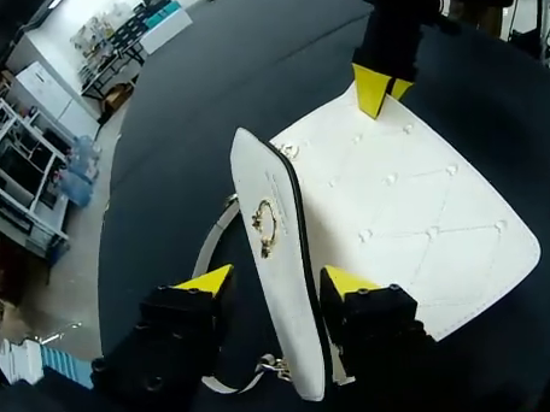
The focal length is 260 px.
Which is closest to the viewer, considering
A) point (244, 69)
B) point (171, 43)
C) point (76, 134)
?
point (244, 69)

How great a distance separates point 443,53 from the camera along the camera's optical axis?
239 mm

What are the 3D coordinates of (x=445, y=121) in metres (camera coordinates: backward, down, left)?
(-0.202, -0.080, -0.170)

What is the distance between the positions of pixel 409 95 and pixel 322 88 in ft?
0.38

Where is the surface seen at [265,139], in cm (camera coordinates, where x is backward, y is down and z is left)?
(-30.1, -8.1, 1.1)

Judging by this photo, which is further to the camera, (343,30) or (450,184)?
(343,30)

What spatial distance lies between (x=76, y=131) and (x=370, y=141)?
5.05 meters

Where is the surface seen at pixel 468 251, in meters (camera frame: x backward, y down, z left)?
(-0.106, 0.027, -0.102)

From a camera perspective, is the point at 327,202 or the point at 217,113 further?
the point at 217,113

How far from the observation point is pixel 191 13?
1385 mm

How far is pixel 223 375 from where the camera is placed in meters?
0.18

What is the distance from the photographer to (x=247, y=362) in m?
0.18

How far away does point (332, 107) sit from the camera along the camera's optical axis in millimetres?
201

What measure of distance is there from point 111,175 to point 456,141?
60.9cm

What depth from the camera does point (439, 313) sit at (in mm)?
104

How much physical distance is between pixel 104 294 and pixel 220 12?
3.849 feet

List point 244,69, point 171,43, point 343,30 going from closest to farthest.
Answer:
1. point 343,30
2. point 244,69
3. point 171,43

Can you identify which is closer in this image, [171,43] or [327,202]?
[327,202]

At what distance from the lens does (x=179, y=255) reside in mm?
274

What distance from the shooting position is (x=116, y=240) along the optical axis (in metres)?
0.35

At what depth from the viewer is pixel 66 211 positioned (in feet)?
9.46

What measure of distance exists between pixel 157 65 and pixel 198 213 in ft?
2.87

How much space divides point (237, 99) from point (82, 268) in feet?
8.51
